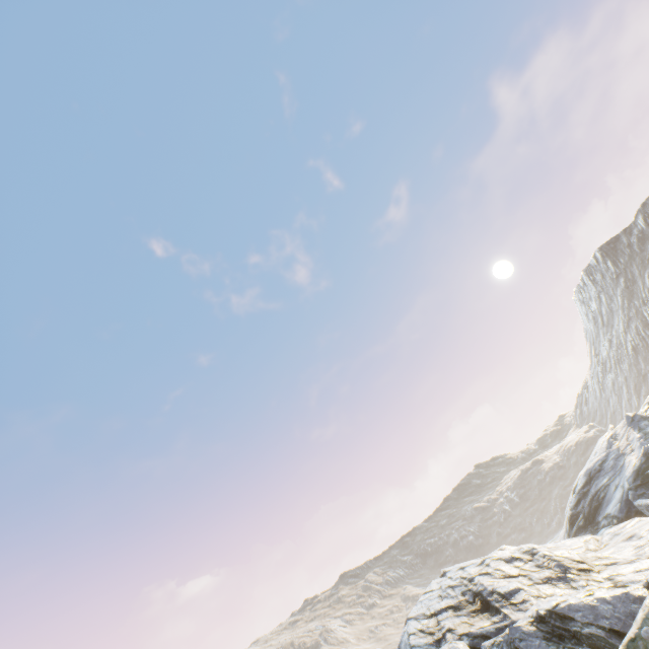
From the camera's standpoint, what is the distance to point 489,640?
12188mm

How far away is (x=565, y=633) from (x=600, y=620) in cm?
115

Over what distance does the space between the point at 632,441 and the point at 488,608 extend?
19.3 meters

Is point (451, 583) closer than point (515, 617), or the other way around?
point (515, 617)

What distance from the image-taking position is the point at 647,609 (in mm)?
8398

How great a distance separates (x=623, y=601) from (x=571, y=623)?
1.71m

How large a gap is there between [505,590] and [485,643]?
351cm

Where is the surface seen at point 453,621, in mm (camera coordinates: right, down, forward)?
(5902, 13540, 14812)

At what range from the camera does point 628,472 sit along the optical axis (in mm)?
21828

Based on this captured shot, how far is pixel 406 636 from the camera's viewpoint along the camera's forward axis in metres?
16.1

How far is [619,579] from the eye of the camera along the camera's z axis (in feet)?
44.7

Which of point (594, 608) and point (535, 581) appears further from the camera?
point (535, 581)

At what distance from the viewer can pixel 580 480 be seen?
2927cm

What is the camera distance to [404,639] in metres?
16.2

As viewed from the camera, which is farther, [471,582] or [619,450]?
[619,450]

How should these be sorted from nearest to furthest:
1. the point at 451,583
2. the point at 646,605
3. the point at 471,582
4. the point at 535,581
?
1. the point at 646,605
2. the point at 535,581
3. the point at 471,582
4. the point at 451,583

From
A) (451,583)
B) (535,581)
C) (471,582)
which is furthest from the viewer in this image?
(451,583)

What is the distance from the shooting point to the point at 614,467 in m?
25.4

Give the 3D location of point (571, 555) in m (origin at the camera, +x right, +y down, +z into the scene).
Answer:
(12.57, 11.74, 16.52)

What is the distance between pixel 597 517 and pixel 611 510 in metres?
3.42

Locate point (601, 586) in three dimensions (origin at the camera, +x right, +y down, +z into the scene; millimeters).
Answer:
(10183, 9624, 11914)

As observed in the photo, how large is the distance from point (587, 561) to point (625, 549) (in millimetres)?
2099

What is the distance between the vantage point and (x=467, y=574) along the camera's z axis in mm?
19188
